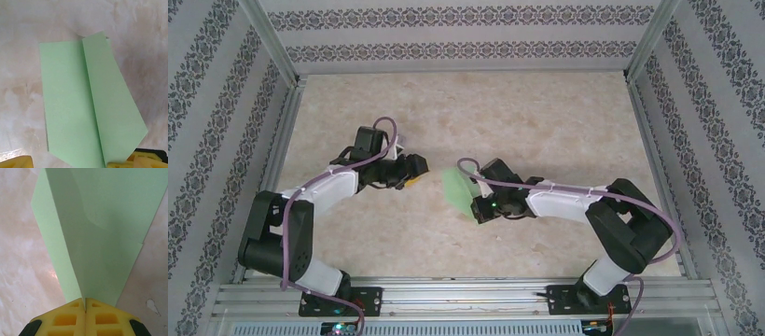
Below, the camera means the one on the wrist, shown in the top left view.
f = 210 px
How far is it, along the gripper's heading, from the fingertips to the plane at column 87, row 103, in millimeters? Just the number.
126
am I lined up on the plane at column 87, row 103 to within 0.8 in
No.
